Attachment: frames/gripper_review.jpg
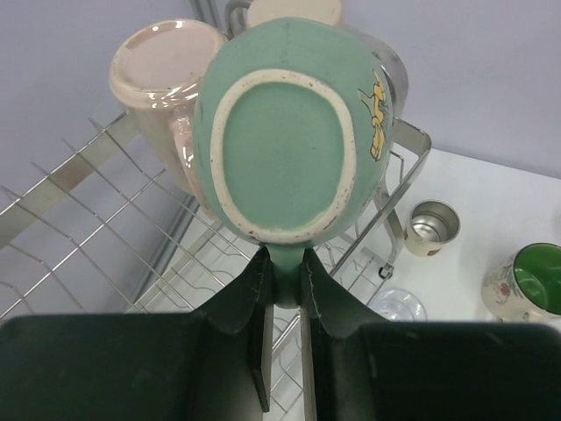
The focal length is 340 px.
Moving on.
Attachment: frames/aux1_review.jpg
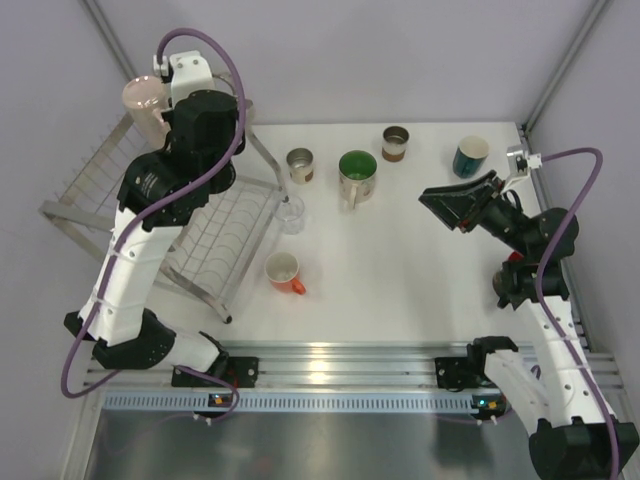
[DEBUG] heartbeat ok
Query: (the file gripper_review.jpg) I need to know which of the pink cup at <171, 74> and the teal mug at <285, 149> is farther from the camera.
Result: the pink cup
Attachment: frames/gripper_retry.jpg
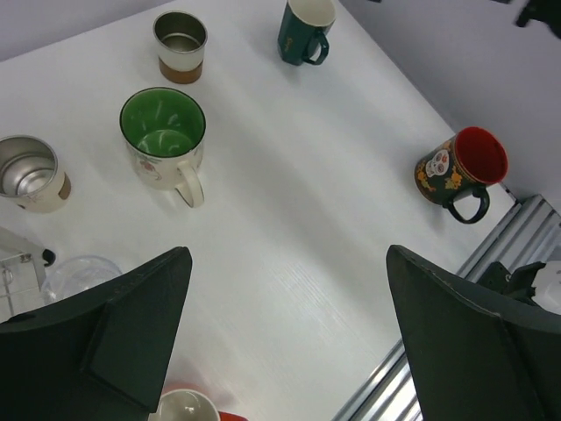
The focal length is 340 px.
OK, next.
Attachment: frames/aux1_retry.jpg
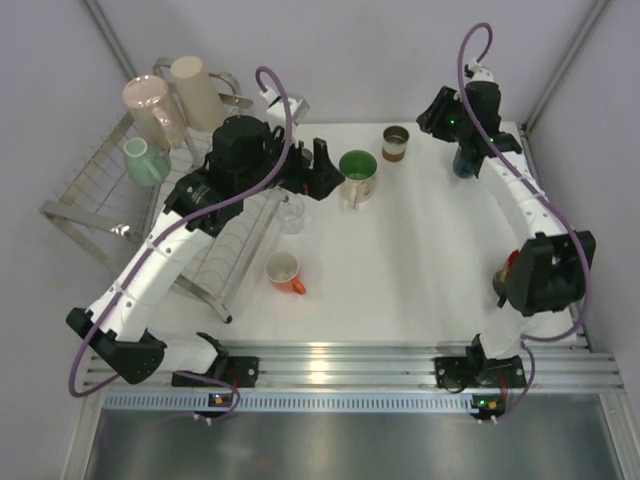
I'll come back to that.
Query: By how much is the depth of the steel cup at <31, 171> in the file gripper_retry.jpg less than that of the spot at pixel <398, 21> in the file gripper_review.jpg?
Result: 9.0 centimetres
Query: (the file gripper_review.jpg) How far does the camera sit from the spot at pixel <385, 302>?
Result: approx. 57.6 centimetres
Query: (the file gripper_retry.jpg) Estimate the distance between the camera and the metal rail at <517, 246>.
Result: approx. 66.0 centimetres
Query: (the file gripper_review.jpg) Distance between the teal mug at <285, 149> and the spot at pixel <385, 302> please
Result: approx. 53.7 centimetres
